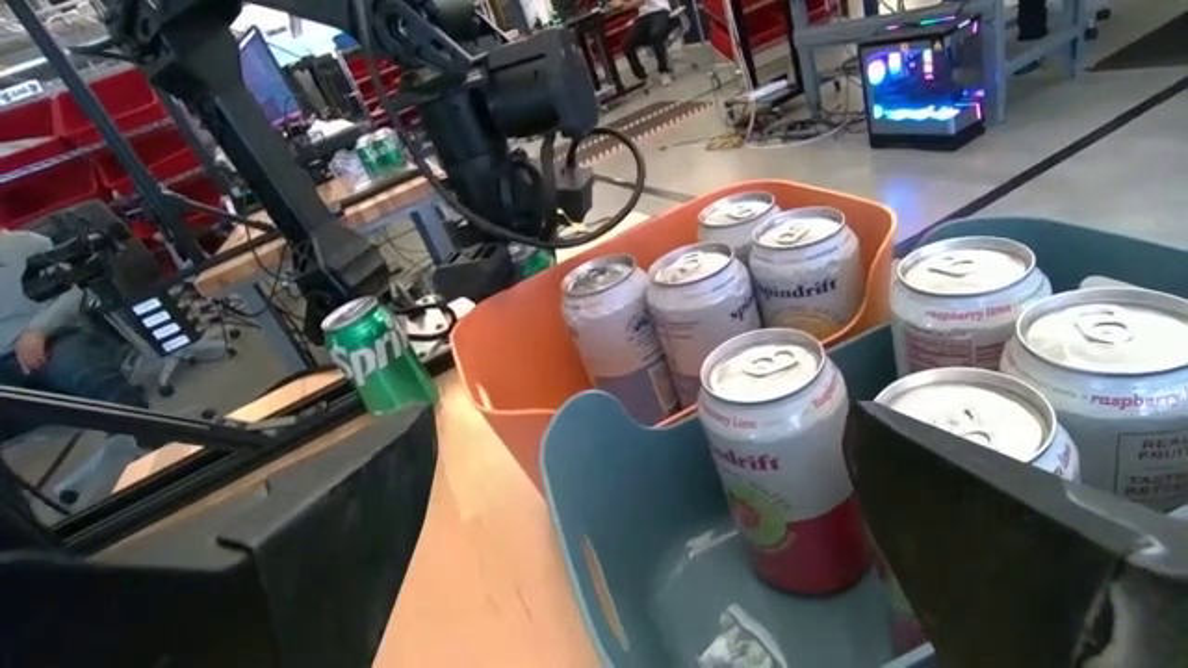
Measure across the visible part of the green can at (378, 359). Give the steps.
Real size ~ 5.8 cm
Edges: (350, 377), (407, 342)
Apparent size = sqrt((407 - 350)**2 + (377 - 342)**2) = 67 px
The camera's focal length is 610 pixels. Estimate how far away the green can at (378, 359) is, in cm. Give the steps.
Depth = focal length * real size / apparent size = 610 * 5.8 / 67 = 52.8 cm
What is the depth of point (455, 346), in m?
0.41
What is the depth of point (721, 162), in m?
3.62
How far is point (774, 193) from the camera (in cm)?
47.2
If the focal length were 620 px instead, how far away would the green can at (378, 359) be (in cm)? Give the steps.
Depth = focal length * real size / apparent size = 620 * 5.8 / 67 = 53.7 cm
